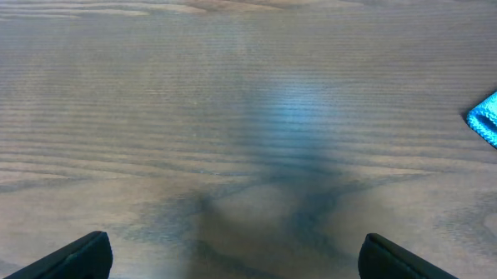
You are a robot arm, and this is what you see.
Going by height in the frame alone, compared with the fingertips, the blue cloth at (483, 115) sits higher.
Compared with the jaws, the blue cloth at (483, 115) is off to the right.
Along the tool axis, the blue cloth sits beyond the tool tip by 0.124 m.
